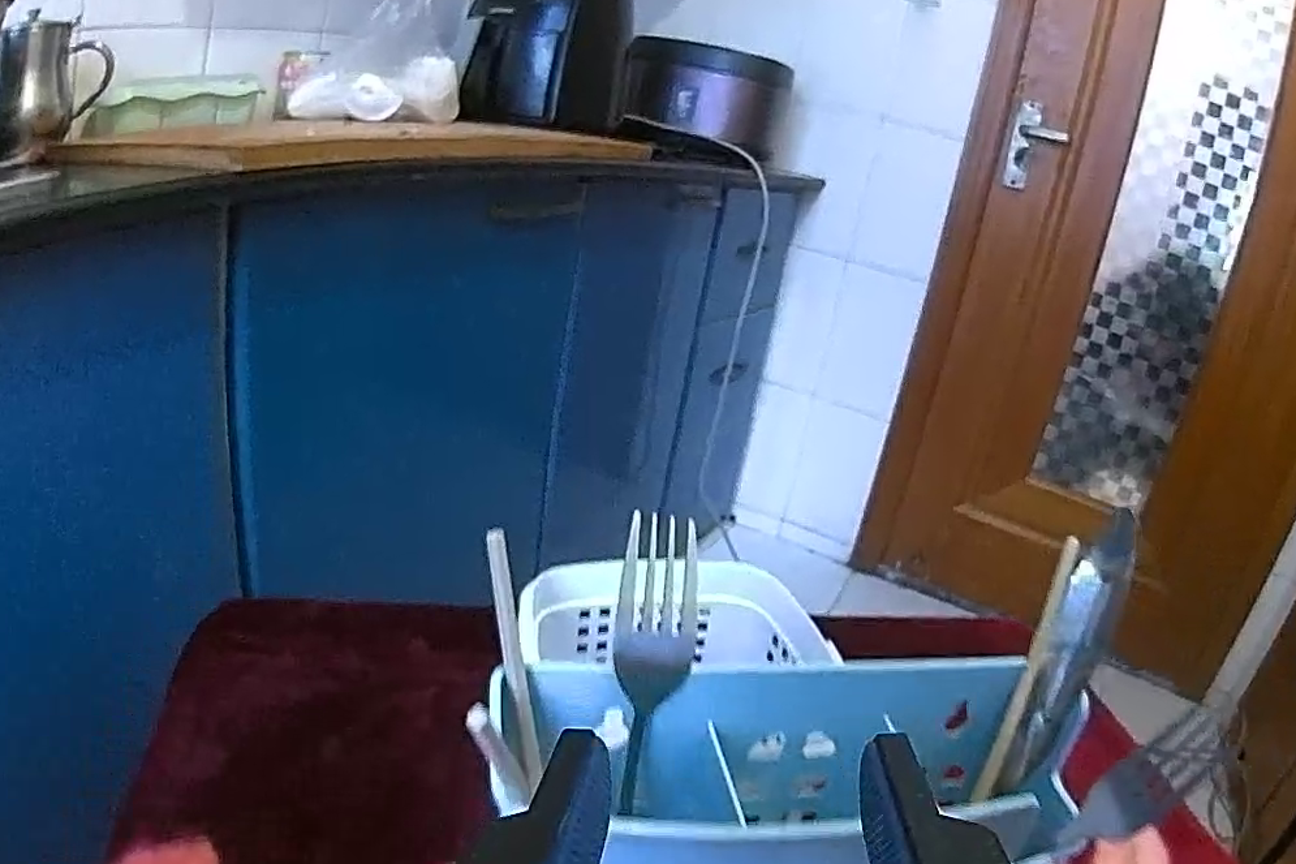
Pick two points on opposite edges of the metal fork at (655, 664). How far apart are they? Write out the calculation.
Real span ≈ 2.3 cm
Edges: (612, 661), (692, 668)
Span in pixels = √((692 − 612)² + (668 − 661)²) = 80 px
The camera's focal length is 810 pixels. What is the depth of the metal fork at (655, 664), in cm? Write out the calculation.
Depth = focal length × real span / span in pixels = 810 × 2.3 / 80 = 23.3 cm
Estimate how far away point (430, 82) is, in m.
0.812
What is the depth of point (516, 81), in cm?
94.5
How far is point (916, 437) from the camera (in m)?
1.621
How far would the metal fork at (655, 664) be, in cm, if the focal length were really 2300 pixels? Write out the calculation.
Depth = focal length × real span / span in pixels = 2300 × 2.3 / 80 = 66.1 cm
